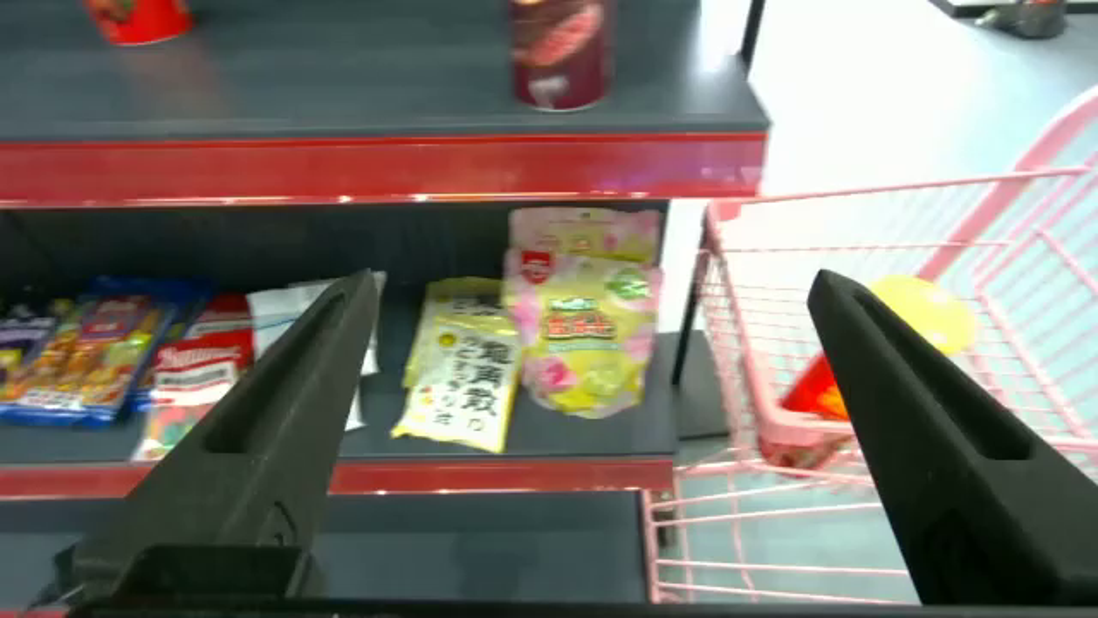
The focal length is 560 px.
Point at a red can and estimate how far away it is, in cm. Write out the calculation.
Pixel: (561, 28)
Opposite edges: (513, 55), (609, 55)
Span in pixels = 609 - 513 = 96 px
Physical span: about 5.8 cm
Distance from the camera = focal length * physical span / span in pixels = 560 * 5.8 / 96 = 33.8 cm
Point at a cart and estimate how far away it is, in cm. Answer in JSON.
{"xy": [767, 533], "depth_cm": 110.2}
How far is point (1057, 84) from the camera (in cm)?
247.6
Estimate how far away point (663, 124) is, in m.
0.344
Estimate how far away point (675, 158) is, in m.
0.350
